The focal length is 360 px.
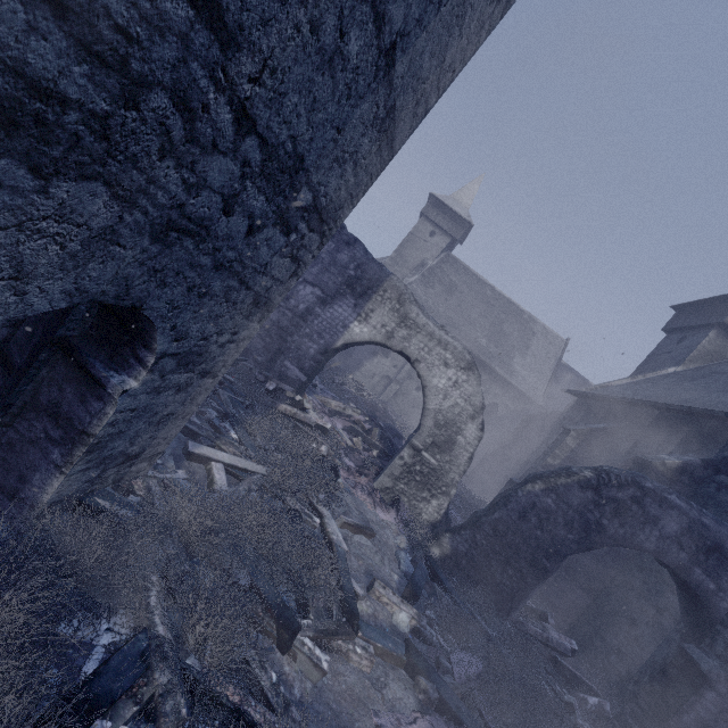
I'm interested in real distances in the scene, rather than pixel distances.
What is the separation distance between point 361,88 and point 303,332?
7.01 meters

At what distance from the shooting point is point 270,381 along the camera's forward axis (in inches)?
325

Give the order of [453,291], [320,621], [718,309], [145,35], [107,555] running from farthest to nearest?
[453,291]
[718,309]
[320,621]
[107,555]
[145,35]

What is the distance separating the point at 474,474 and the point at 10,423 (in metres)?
19.3

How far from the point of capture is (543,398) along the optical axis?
26.3 meters

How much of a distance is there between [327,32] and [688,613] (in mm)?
10357

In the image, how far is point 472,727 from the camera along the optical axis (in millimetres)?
3816

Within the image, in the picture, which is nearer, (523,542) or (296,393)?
(523,542)

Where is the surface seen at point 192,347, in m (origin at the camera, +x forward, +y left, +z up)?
(2.77, 1.30, 0.13)

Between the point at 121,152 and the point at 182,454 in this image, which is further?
the point at 182,454

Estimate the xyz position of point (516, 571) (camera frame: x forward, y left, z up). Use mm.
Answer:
(6945, -2919, -3961)

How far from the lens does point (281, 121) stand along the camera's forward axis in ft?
6.30

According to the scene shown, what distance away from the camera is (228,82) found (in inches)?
59.7

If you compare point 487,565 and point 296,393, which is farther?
point 296,393

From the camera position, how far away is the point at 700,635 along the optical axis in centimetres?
665

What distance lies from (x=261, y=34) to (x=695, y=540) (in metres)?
9.26

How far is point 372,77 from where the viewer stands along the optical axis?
7.63 ft

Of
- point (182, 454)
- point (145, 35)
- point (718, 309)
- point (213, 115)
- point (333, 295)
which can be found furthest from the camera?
point (718, 309)

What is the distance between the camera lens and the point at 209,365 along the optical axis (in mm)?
3232

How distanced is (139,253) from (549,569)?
8123 mm

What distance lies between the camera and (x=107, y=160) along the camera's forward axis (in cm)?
133

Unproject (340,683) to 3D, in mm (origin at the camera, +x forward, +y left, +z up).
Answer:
(3373, 216, -2957)

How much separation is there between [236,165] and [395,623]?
5.44m
